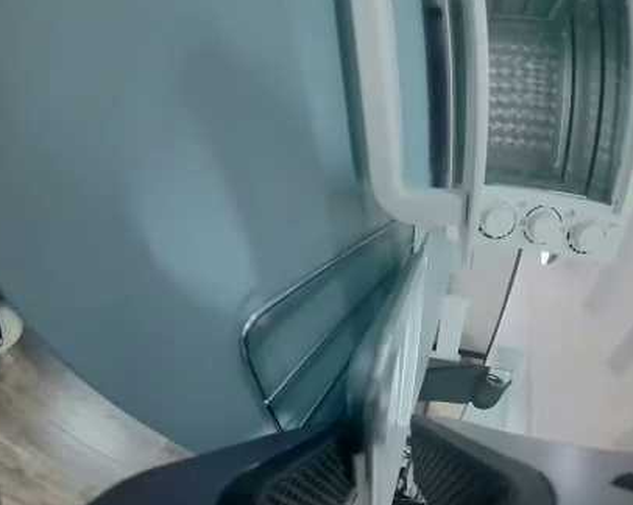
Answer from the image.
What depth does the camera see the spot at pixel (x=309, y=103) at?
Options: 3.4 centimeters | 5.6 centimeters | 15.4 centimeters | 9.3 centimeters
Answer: 9.3 centimeters
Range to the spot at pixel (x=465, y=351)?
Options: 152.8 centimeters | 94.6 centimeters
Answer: 94.6 centimeters
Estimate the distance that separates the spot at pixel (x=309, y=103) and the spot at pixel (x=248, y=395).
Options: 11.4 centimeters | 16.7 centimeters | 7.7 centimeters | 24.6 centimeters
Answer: 11.4 centimeters
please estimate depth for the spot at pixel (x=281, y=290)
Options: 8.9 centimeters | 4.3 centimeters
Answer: 8.9 centimeters
